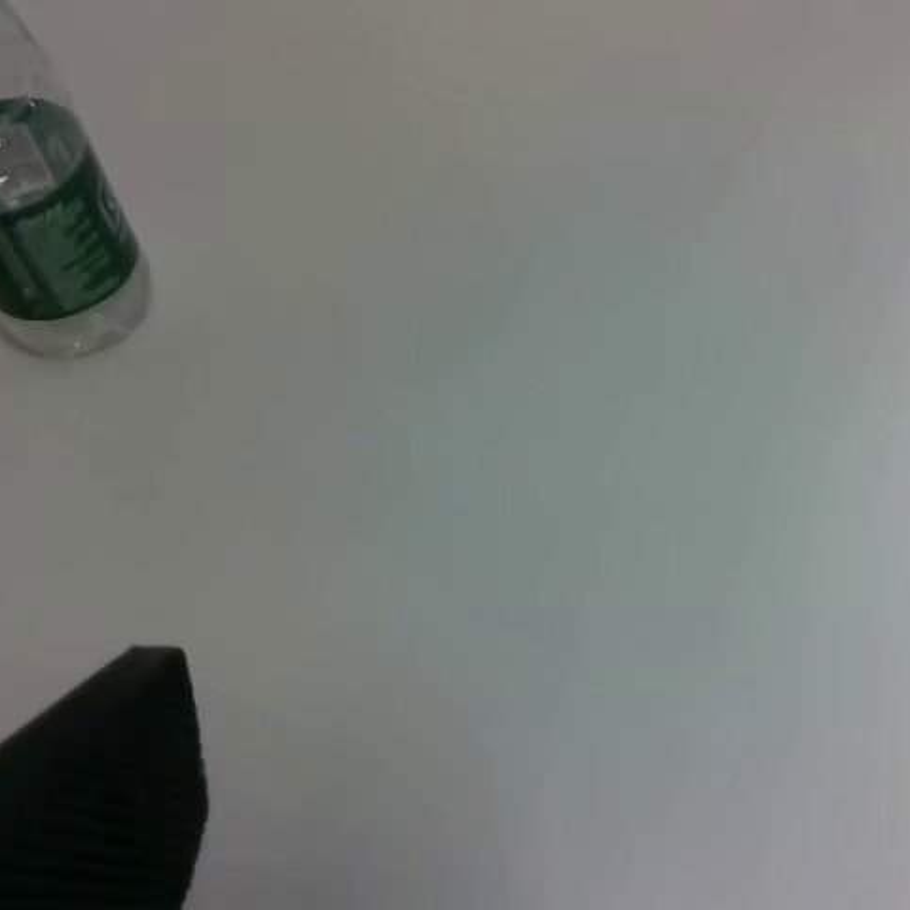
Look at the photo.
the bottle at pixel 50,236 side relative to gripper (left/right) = left
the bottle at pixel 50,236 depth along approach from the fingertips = 24.6 cm
